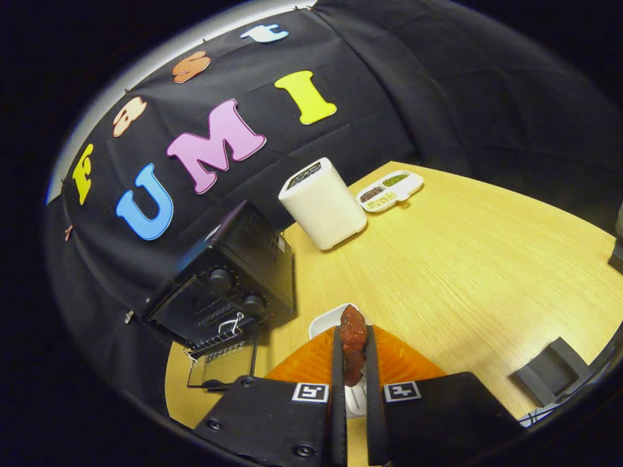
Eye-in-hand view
So how far is the pale wooden table at pixel (x=481, y=259) from the white divided tray at pixel (x=390, y=189), in cm?
=> 30.2
Point (x=307, y=351) further away than the white plate at pixel (x=326, y=321)? Reply YES or NO.
=> NO
Between the white divided tray at pixel (x=390, y=189) and the black toaster oven at pixel (x=228, y=279), which is at greater depth?
=> white divided tray
At what distance from the camera does the tall white box-shaped appliance at pixel (x=323, y=203) appear, in cm?
=> 37.6
Quick one: depth of the pale wooden table at pixel (x=481, y=259), in cm?
=> 19.1
distance from camera to point (x=416, y=309), in cm?
=> 20.4
Is point (x=400, y=364) or is point (x=466, y=257) the farther one from the camera?
=> point (x=466, y=257)
